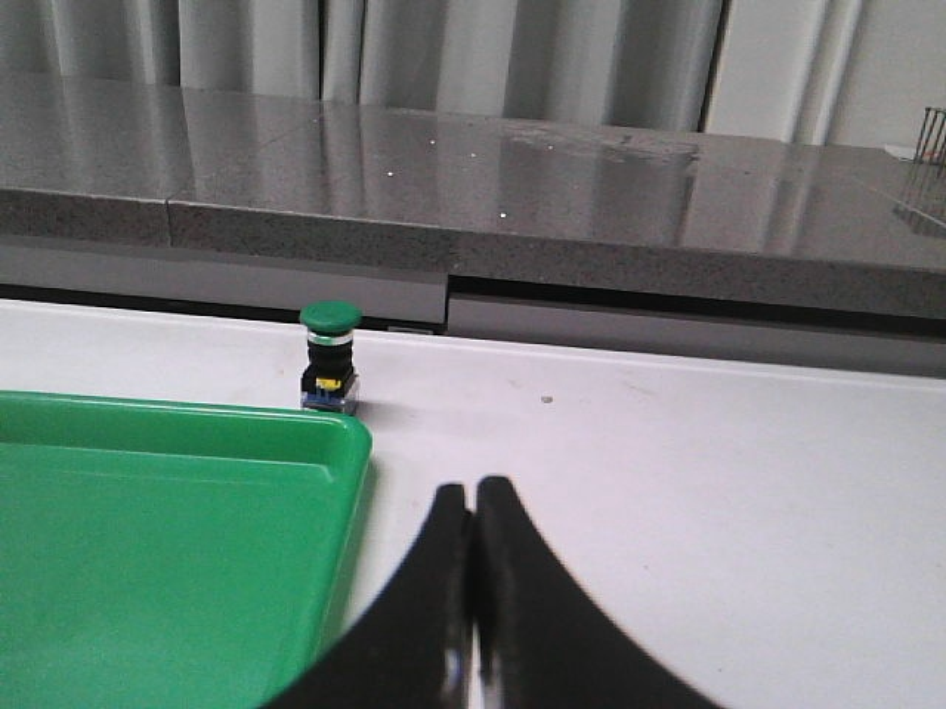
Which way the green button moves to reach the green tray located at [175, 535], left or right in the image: left.
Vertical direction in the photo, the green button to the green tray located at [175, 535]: down.
